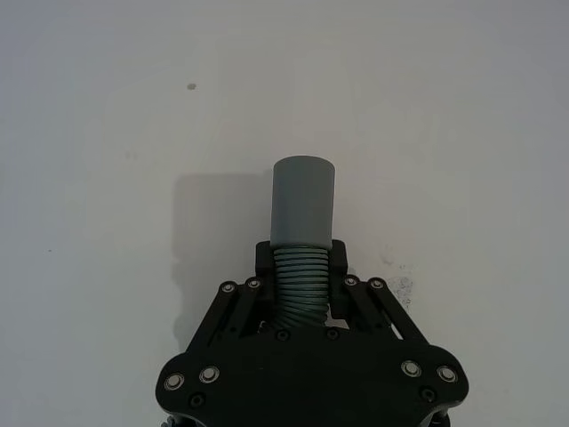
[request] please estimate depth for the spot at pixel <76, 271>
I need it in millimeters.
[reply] 167 mm
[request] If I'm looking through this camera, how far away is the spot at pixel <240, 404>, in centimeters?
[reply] 9.5 cm
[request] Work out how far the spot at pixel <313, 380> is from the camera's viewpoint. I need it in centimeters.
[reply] 10.1 cm
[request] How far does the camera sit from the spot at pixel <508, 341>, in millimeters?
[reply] 164 mm
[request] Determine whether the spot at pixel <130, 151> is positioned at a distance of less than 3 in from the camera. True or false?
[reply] false
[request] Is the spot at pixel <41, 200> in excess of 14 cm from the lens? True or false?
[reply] true
